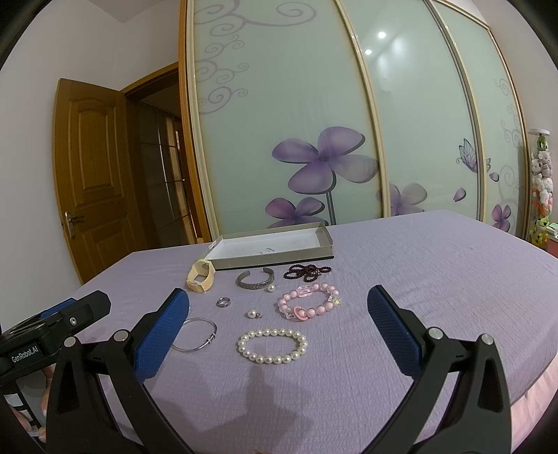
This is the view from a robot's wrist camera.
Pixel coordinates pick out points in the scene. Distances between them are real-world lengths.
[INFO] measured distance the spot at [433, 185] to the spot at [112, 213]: 214.0 centimetres
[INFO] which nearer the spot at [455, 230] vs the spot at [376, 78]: the spot at [455, 230]
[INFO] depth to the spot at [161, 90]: 161.0 centimetres
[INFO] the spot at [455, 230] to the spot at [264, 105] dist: 86.0 centimetres
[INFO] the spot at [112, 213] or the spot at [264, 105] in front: the spot at [264, 105]
